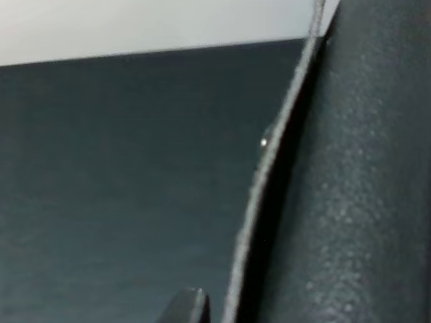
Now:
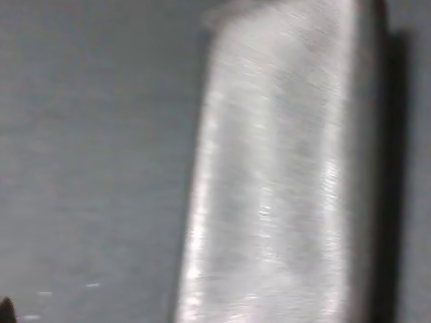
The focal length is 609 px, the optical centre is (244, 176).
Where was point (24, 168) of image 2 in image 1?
out of view
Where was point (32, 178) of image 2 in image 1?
out of view
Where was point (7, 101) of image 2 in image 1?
[28, 278]
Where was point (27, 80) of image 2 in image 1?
[44, 262]
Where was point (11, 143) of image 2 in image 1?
[29, 310]
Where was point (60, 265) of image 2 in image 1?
out of view
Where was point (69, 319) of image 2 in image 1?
out of view
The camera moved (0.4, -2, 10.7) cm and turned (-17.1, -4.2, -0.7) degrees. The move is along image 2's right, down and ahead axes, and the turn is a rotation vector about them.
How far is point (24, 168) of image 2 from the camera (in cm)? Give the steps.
Same point in image 1: out of view, so can't triangulate
Depth by eye ≈ 28.3 cm
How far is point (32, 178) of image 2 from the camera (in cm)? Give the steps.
Same point in image 1: out of view, so can't triangulate
Depth by eye ≈ 28.1 cm
